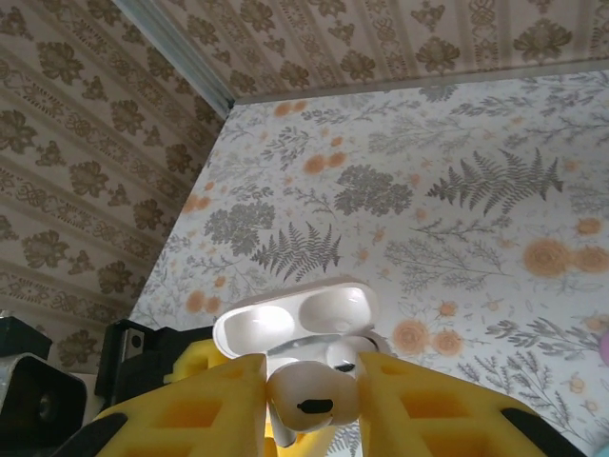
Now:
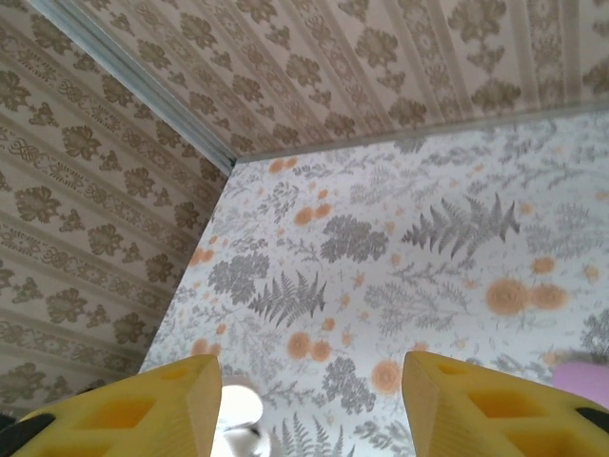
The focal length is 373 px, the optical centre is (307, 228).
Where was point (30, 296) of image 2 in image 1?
[4, 236]
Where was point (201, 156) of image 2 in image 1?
[195, 94]
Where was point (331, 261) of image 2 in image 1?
[347, 213]
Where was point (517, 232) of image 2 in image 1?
[559, 191]
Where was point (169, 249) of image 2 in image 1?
[159, 195]
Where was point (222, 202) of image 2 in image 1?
[219, 146]
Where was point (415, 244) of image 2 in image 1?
[443, 198]
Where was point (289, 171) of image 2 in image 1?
[297, 115]
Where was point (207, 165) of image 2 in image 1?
[202, 104]
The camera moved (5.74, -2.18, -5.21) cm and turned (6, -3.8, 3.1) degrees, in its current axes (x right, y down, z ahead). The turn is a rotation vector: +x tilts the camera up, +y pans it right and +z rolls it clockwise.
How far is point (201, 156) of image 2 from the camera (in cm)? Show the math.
Match in image 1: (195, 94)
Lens distortion: small
Without the rotation = (195, 94) rotated by (-6, 3.8, -3.1) degrees = (219, 144)
Disparity in x = 219 - 201 = 18 px
Pixels from centre = 219 - 307 = -88 px
Depth = (focal length * move right - pixels from centre * move ahead) / disparity = (373 * 5.74 - (-88) * (-5.21)) / 18 = (2141.02 - 458.48) / 18 = 1682.54 / 18 = 93.5 cm
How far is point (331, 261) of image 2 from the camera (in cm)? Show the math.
Match in image 1: (347, 213)
Lens distortion: small
Without the rotation = (347, 213) rotated by (-6, 3.8, -3.1) degrees = (372, 249)
Disparity in x = 372 - 331 = 41 px
Pixels from centre = 372 - 307 = 65 px
Depth = (focal length * move right - pixels from centre * move ahead) / disparity = (373 * 5.74 - 65 * (-5.21)) / 41 = (2141.02 - (-338.65)) / 41 = 2479.67 / 41 = 60.5 cm
